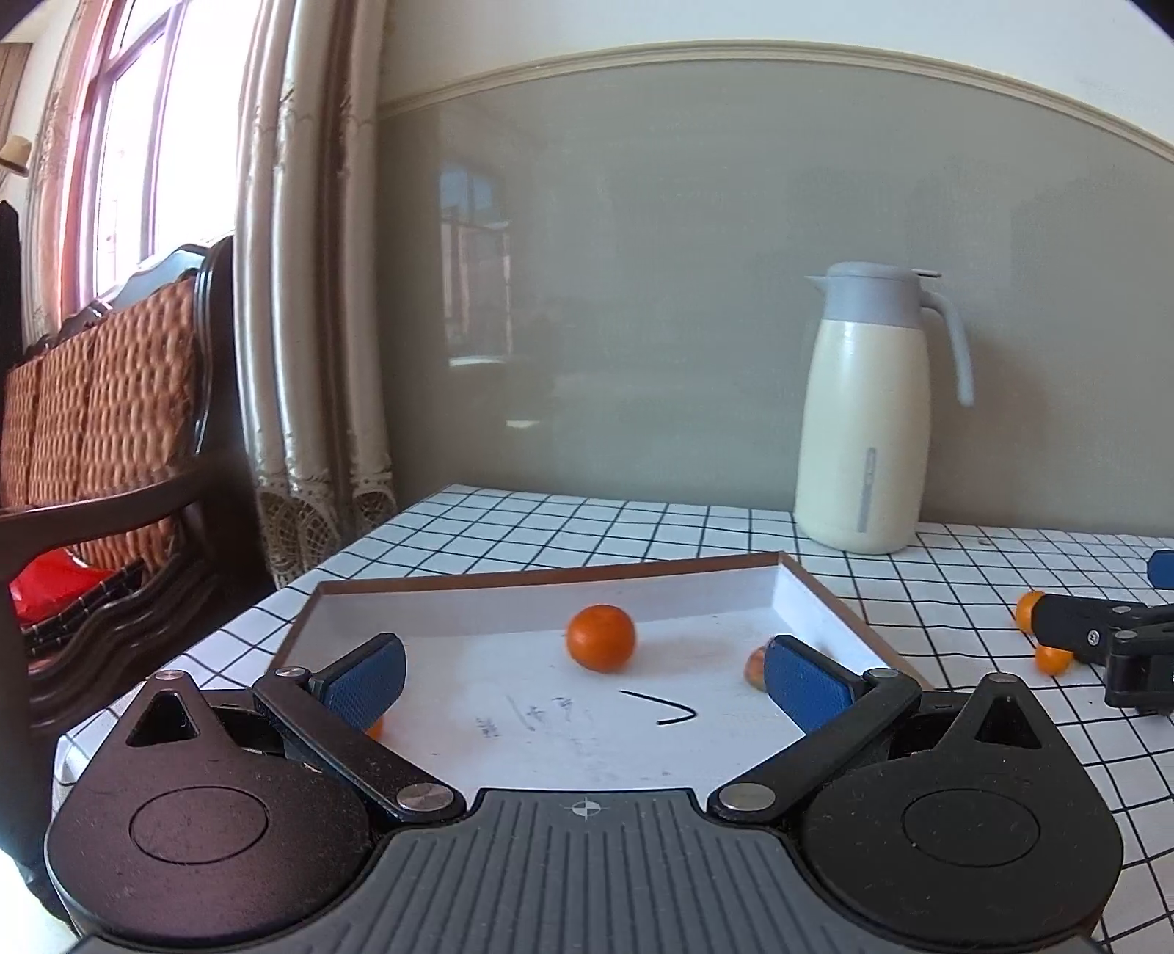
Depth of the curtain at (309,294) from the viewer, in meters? About 0.583 m.
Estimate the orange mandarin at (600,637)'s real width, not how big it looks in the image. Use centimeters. About 4.3 cm.
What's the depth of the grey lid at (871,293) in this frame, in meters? About 0.421 m.
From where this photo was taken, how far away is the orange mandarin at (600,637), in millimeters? About 316 mm.
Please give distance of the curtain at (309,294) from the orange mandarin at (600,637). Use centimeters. About 55.7 cm.
